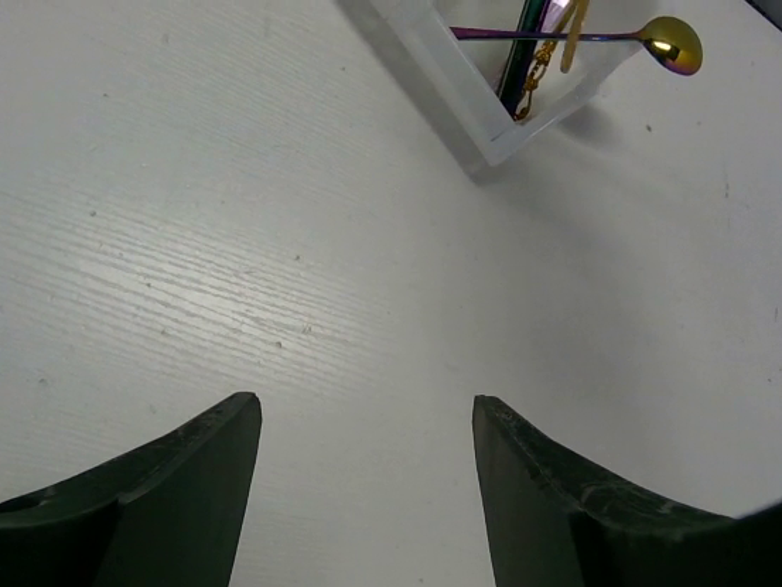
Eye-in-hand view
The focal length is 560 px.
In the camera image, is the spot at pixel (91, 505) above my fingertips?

No

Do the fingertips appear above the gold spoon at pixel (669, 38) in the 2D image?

No

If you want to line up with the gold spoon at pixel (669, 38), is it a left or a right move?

Right

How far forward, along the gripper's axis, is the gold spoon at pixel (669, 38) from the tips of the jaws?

Approx. 12.7 inches

